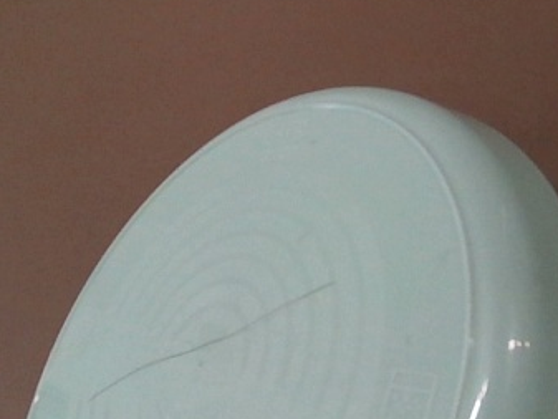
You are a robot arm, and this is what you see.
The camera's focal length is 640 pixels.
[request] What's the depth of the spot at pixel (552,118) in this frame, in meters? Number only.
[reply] 0.197
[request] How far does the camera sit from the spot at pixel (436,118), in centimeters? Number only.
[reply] 14.7
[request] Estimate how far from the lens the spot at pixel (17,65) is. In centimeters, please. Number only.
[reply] 37.5
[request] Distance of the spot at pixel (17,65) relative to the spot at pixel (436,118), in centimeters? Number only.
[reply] 29.6
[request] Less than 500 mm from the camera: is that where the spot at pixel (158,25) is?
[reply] yes
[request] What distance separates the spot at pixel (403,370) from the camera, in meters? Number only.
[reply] 0.118
